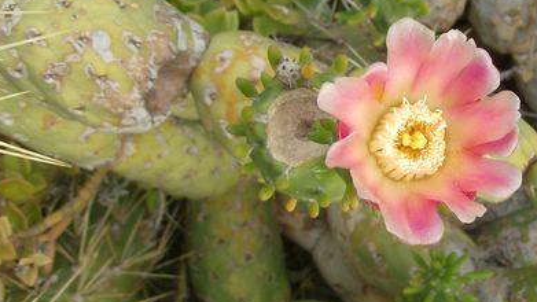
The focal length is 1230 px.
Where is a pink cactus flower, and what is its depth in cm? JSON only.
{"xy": [425, 131], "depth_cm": 33.6}
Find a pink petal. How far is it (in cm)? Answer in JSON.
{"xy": [405, 56], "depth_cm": 32.8}
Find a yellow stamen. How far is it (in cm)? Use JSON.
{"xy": [409, 142], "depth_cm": 33.4}
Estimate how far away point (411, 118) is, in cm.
33.6
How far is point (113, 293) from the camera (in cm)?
47.1
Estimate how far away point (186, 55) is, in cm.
38.7
